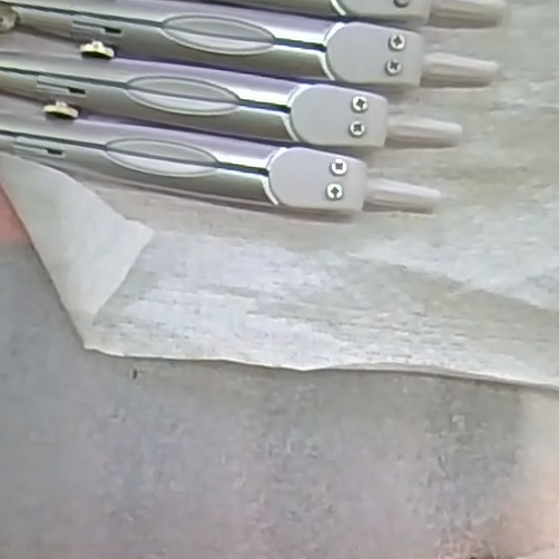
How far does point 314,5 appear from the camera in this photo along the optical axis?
0.193 m

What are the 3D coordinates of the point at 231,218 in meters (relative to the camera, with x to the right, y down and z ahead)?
(-0.012, -0.015, 0.196)

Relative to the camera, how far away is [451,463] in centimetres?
19.2

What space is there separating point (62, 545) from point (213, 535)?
29 mm

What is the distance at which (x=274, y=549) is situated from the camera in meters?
0.167

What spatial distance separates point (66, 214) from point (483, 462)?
4.56 inches

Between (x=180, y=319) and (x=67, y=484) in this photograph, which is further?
(x=180, y=319)

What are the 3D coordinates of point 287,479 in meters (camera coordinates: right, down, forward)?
(0.002, 0.044, 0.176)

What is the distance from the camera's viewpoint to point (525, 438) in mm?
198

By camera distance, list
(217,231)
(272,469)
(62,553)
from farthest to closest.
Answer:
(217,231)
(272,469)
(62,553)

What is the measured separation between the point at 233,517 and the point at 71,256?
0.066m

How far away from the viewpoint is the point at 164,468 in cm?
16.7

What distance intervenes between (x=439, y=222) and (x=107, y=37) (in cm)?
9.3

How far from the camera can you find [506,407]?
0.200 meters

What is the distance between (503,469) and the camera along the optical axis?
0.639ft

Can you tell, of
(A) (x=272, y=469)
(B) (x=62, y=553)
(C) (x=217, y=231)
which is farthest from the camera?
(C) (x=217, y=231)

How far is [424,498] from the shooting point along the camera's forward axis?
18.7 cm

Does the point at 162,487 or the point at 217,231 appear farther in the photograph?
the point at 217,231

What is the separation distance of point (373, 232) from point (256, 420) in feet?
0.181

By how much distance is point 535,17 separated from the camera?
0.646 feet

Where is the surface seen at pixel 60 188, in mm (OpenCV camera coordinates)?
(-51, -21, 184)

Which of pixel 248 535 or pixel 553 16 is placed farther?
pixel 553 16

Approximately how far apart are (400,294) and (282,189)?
0.039 meters
